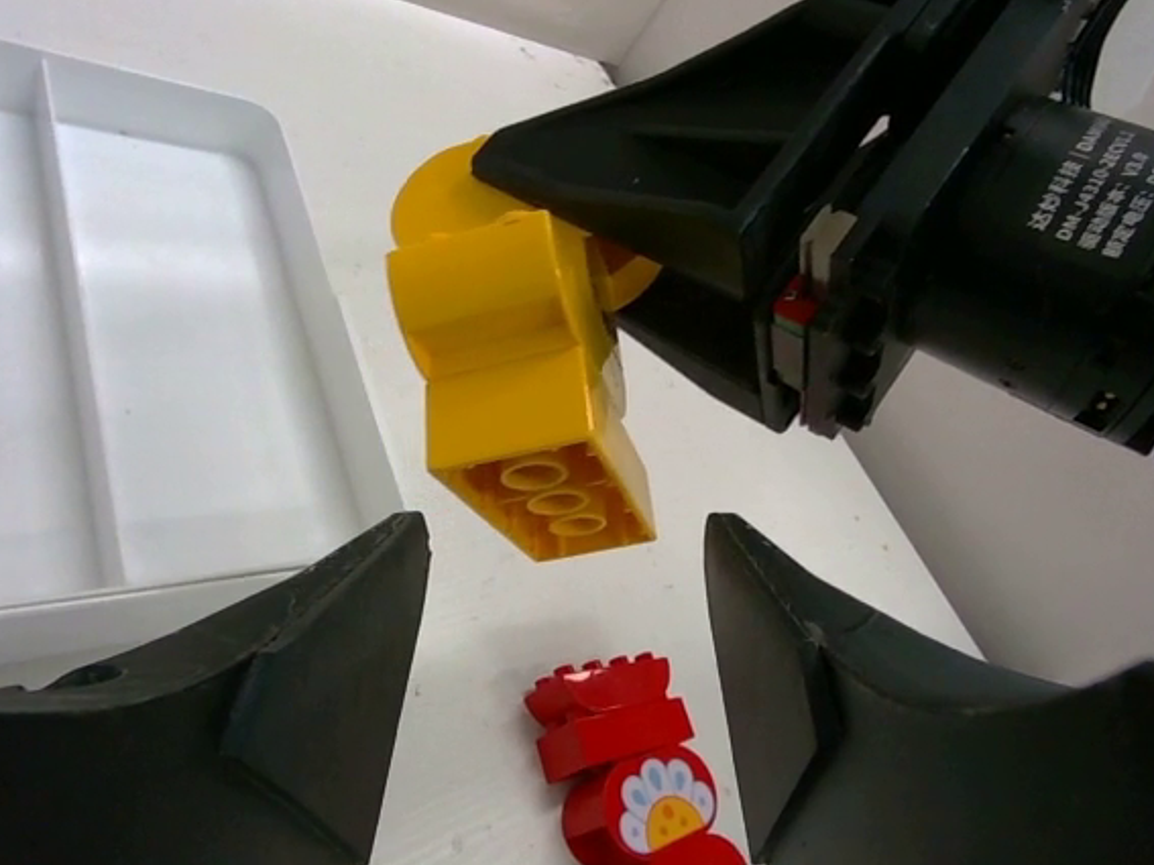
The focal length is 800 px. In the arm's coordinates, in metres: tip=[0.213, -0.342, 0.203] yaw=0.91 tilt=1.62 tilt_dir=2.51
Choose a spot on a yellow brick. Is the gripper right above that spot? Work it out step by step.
Yellow brick: at (524, 401)
Going straight down, the gripper lands at: (270, 813)
Offset right in the picture ≈ -0.018 m (measured parallel to the ground, though from here the point appears right of the landing spot)
Offset up in the picture ≈ 0.015 m
Picture right, in the arm's axes = (cos(yaw), sin(yaw)) = (cos(0.91), sin(0.91)) = (0.614, 0.790)
Picture up, in the arm's axes = (-sin(yaw), cos(yaw)) = (-0.790, 0.614)
Move = offset right × picture right + offset up × picture up = -0.018 × (0.614, 0.790) + 0.015 × (-0.790, 0.614) = (-0.023, -0.005) m
Goal = tip + move = (0.213, -0.342) + (-0.023, -0.005) = (0.190, -0.347) m
Length of the move = √((-0.023)² + (-0.005)²) = 0.024 m
Lined up (within 0.02 m)? 0.024 ≥ 0.02, so no
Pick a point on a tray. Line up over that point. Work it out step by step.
Tray: at (340, 361)
Going straight down, the gripper lands at: (270, 813)
Offset right in the picture ≈ -0.029 m (measured parallel to the ground, though from here the point appears right of the landing spot)
Offset up in the picture ≈ 0.183 m
Picture right, in the arm's axes = (cos(yaw), sin(yaw)) = (cos(0.91), sin(0.91)) = (0.614, 0.790)
Picture up, in the arm's axes = (-sin(yaw), cos(yaw)) = (-0.790, 0.614)
Move = offset right × picture right + offset up × picture up = -0.029 × (0.614, 0.790) + 0.183 × (-0.790, 0.614) = (-0.162, 0.089) m
Goal = tip + move = (0.213, -0.342) + (-0.162, 0.089) = (0.051, -0.253) m
Length of the move = √((-0.162)² + 0.089²) = 0.185 m
Lined up before the move (within 0.02 m)? 0.185 ≥ 0.02, so no
